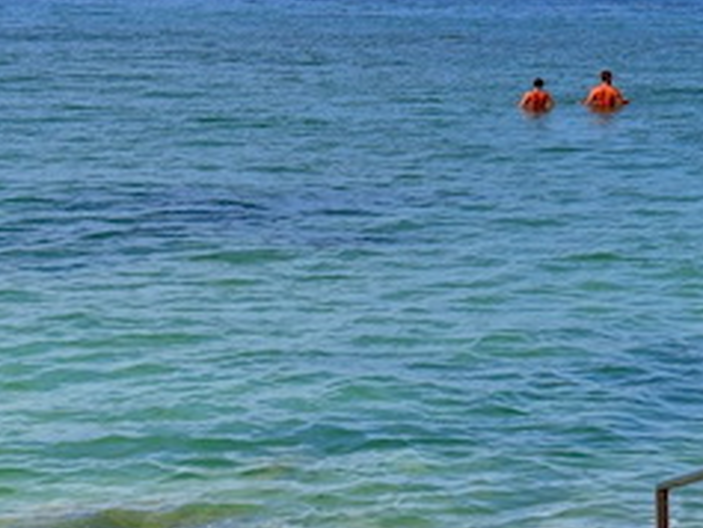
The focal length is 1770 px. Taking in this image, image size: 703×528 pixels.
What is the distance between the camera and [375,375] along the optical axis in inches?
517

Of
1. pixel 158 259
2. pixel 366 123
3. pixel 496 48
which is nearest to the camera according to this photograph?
pixel 158 259

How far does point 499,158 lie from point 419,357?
1367cm

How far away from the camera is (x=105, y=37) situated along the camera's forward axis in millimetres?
65603

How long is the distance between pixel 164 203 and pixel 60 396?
10252 mm

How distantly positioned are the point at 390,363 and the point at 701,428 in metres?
2.84

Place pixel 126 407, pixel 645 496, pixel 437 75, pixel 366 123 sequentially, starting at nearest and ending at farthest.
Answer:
pixel 645 496, pixel 126 407, pixel 366 123, pixel 437 75

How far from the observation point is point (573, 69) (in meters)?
50.5

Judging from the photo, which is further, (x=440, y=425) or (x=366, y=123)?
(x=366, y=123)

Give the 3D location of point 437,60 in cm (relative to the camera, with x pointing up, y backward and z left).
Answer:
(600, -5224, -252)

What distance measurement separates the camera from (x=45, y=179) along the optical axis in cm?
2525

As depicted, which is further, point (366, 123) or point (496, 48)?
point (496, 48)

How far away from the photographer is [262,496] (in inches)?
403

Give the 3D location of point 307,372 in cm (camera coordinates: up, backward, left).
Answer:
(-79, -1327, 32)

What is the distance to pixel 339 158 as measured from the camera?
27838 mm

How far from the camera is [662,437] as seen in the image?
11.2 metres

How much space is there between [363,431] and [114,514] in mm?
2101

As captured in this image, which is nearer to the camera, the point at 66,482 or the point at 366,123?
the point at 66,482

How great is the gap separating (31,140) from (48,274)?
43.8ft

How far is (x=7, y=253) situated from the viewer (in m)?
18.9

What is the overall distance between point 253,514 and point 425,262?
8.37 meters

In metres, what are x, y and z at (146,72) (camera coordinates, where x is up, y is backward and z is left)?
(5.13, -47.96, 5.45)

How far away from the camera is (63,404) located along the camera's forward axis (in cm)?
1241
